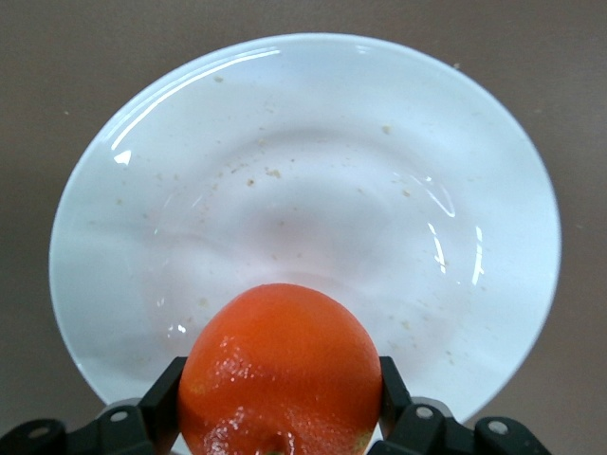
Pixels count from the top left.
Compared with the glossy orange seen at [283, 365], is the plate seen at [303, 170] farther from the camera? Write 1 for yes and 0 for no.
1
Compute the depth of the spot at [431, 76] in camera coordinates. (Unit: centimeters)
Roughly 13.1cm.
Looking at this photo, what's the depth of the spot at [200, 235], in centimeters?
Roughly 16.8cm.
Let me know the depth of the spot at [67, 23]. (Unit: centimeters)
Roughly 14.3cm.
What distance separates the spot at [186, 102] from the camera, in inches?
Roughly 5.3in.
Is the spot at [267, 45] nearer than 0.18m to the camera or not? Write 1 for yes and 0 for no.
1
